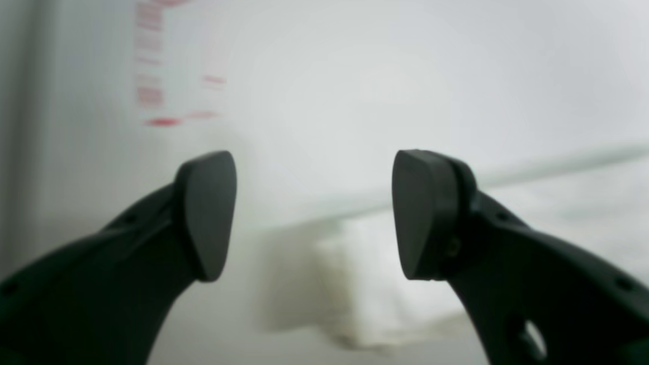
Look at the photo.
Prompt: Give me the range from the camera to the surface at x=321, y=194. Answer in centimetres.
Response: Roughly 28.2 cm

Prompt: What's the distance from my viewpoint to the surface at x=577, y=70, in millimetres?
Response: Roughly 246 mm

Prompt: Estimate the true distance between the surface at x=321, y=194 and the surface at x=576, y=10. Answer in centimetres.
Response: Roughly 26.6 cm

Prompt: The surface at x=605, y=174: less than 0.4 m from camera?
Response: Yes

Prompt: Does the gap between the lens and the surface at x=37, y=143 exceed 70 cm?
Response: No

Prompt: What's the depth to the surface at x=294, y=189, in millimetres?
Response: Roughly 289 mm

